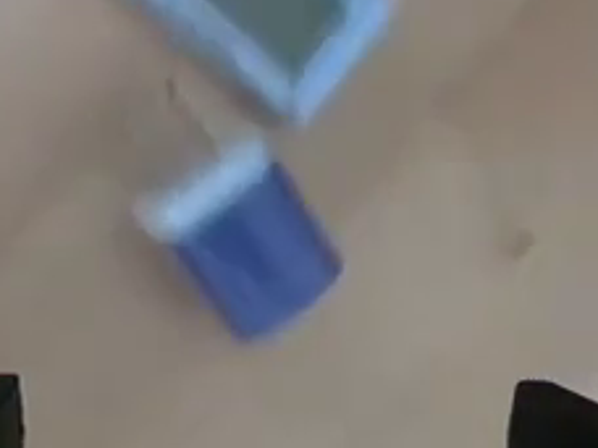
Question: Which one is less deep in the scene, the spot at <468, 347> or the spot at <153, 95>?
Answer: The spot at <153, 95>.

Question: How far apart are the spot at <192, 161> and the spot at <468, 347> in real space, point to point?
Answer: ~8.8 cm.

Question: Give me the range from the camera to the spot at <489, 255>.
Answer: ~22.6 cm.

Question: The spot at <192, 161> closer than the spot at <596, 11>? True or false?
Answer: True.

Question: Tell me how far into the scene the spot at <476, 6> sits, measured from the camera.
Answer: ~21.9 cm.

